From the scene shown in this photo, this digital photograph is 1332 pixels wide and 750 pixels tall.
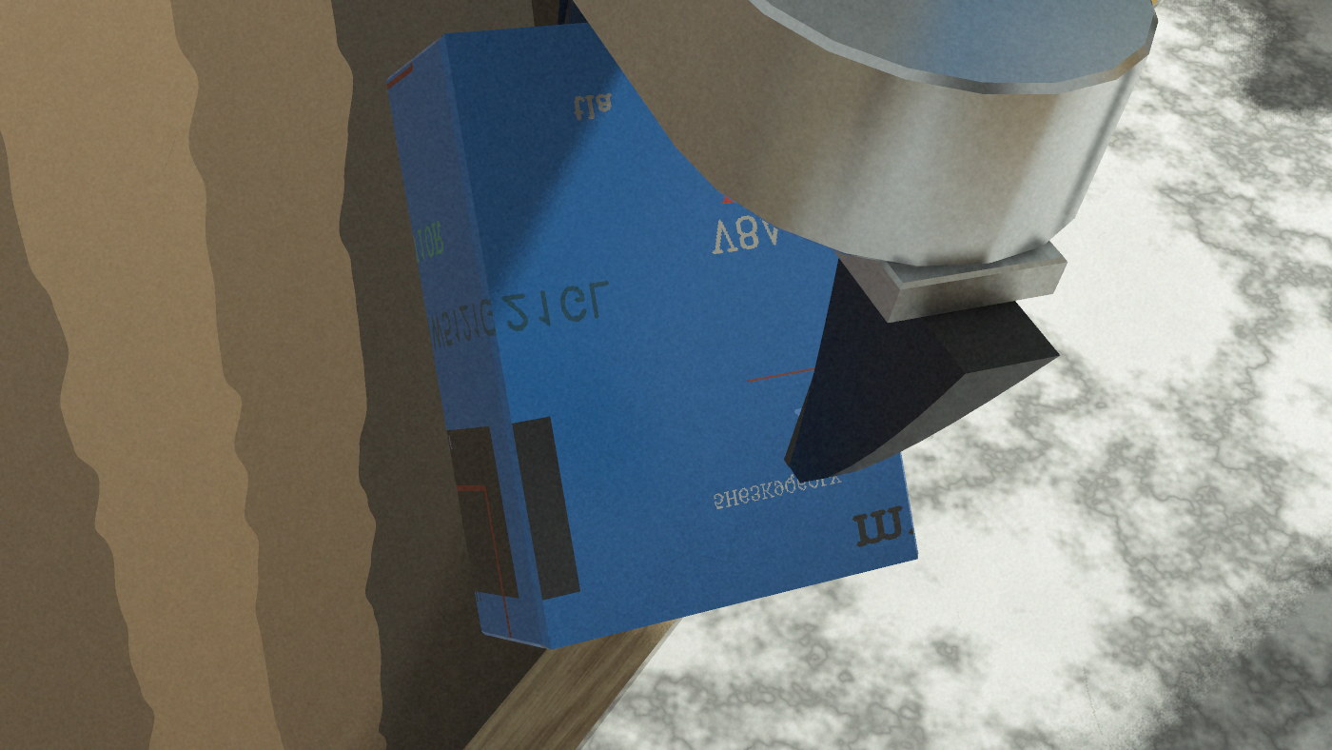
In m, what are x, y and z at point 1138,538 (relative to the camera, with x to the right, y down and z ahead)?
(0.156, 0.054, 0.568)

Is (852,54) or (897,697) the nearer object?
(852,54)

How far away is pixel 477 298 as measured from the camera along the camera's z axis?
25.2 cm

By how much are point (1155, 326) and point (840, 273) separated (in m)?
0.46

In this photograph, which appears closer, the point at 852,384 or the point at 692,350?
the point at 852,384

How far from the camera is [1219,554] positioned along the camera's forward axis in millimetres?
566

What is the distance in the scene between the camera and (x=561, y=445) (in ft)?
0.83

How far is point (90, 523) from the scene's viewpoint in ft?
2.87

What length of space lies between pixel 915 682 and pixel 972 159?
359 millimetres

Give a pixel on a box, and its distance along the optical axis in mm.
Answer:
(615,352), 258 mm

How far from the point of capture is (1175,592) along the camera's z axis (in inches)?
21.78

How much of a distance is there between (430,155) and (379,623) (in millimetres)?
1030

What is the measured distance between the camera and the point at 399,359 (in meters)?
1.09

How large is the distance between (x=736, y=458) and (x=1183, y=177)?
49.0 centimetres

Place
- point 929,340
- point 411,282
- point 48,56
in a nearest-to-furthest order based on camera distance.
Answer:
1. point 929,340
2. point 48,56
3. point 411,282

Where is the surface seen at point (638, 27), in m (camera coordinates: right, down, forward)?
(-0.003, -0.041, 0.204)

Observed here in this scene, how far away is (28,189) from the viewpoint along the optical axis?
2.377 feet

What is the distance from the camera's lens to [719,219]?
0.27 m
